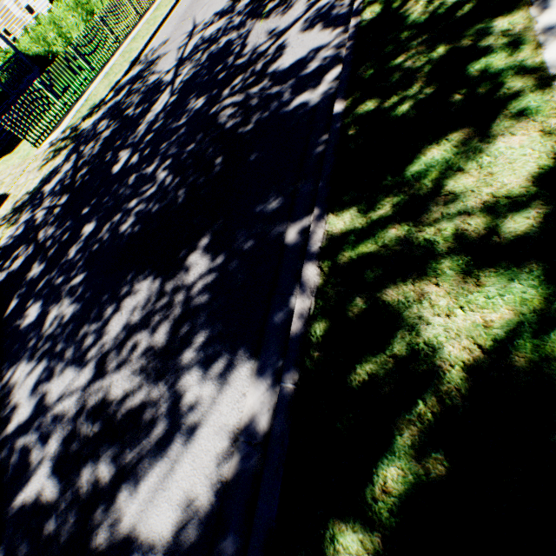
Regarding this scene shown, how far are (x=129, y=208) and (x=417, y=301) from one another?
518 cm

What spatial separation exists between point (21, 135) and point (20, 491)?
498 inches

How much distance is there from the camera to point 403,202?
260cm

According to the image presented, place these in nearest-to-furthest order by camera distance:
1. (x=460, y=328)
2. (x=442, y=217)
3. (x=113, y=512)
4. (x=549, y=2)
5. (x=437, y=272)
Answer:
(x=460, y=328) → (x=437, y=272) → (x=442, y=217) → (x=113, y=512) → (x=549, y=2)

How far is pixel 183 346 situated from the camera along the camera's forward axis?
3.12 metres

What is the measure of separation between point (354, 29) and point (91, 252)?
5.87 metres

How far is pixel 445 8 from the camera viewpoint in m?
3.68

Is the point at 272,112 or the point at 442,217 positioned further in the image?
the point at 272,112

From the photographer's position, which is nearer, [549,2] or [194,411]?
[194,411]

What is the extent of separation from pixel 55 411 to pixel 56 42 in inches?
1098

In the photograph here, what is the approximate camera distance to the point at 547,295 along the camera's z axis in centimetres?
181

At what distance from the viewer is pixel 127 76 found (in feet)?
34.2

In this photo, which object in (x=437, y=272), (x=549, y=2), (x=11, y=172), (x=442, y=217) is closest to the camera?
(x=437, y=272)

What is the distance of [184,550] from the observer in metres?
2.16

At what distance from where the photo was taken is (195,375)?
9.41 feet

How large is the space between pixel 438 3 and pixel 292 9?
154 inches

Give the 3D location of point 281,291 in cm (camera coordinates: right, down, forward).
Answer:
(3, 14, 289)

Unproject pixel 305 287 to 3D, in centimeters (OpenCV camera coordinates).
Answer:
(26, 9, 264)

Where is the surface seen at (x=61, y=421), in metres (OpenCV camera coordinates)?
(-2.65, 1.76, 3.40)

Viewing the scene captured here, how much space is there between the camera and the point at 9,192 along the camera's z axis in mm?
10023

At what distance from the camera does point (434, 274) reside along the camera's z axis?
2180mm

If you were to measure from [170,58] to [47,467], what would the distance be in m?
10.8

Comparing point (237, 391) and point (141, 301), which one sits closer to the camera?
point (237, 391)
